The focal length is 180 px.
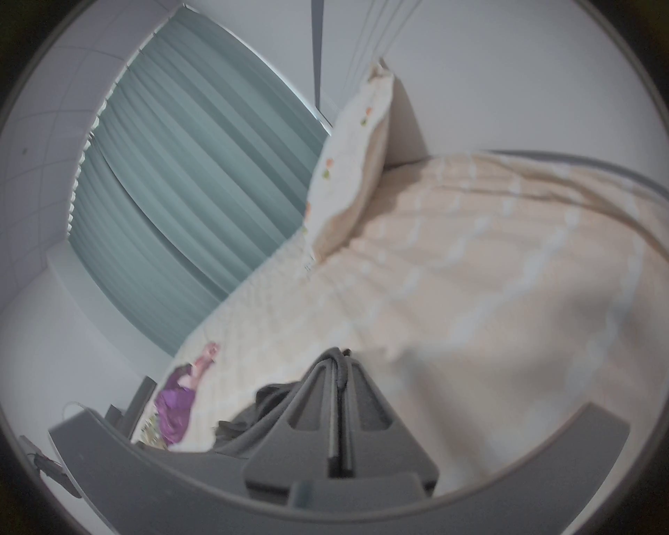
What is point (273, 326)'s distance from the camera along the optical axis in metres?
0.316

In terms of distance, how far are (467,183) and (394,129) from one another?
0.244 meters

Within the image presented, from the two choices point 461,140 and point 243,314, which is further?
point 243,314

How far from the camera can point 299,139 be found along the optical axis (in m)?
1.090

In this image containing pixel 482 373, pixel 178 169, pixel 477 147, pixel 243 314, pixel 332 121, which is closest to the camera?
pixel 482 373

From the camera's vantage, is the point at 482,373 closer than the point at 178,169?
Yes

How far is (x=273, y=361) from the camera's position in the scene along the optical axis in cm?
23.7

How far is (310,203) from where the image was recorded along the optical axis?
395mm

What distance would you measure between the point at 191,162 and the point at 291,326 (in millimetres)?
1513

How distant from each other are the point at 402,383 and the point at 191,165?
166.8 centimetres

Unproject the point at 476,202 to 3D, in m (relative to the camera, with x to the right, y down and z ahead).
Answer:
(0.182, -0.084, 0.186)

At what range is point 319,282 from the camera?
1.028ft

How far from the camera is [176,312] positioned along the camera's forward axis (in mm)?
1553

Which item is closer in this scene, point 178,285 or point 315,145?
point 315,145

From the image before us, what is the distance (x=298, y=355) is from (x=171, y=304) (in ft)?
7.030

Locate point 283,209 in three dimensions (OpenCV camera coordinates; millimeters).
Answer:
(-372, -430, 1283)

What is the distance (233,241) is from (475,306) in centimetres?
153.1

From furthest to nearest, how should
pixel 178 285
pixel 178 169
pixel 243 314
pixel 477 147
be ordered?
pixel 178 285 → pixel 178 169 → pixel 243 314 → pixel 477 147

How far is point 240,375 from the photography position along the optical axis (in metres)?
0.266

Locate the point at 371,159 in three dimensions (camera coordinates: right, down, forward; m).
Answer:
(0.070, -0.201, 0.299)

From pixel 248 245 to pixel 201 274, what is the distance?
574mm

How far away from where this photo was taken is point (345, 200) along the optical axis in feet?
1.024

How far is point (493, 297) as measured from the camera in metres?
0.106
